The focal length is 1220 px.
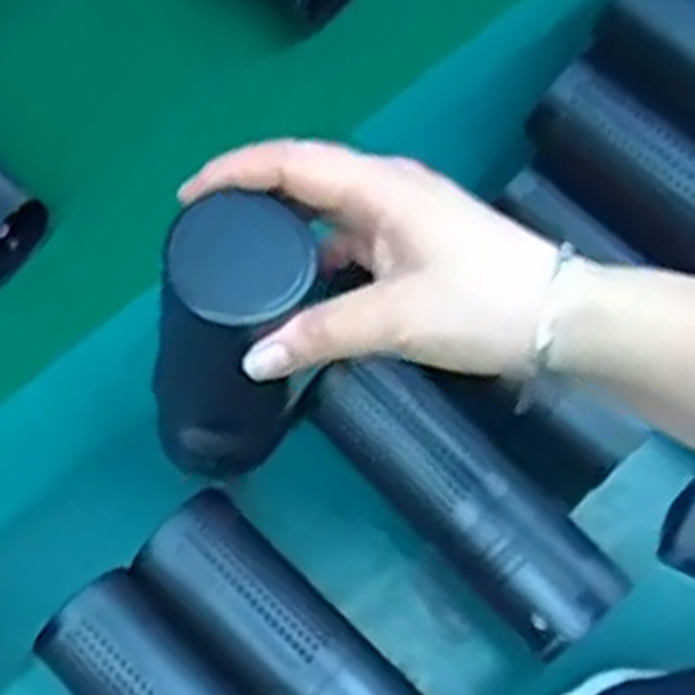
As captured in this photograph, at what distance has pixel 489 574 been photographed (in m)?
0.551

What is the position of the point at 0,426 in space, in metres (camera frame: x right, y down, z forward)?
(-0.192, 0.044, 0.663)

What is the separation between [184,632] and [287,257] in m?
0.183

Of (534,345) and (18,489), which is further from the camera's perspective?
(18,489)

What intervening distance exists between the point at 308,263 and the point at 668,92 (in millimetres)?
211

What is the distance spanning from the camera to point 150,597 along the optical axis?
1.711ft

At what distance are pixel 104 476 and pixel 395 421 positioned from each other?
0.191 metres

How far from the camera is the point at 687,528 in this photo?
15.64 inches

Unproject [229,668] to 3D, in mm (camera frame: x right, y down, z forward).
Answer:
(-50, 137, 514)

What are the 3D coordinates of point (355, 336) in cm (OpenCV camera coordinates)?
(0.2, -0.3, 41.8)

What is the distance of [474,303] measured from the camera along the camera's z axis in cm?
41.0

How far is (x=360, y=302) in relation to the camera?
1.386 ft

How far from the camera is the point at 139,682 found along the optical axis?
1.639 feet

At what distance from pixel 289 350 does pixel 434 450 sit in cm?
14.5

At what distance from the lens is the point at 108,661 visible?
1.646 feet

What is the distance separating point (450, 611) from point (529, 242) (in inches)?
8.55

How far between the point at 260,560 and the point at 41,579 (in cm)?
18.1

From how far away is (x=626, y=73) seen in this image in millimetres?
559

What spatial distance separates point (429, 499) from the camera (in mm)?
560
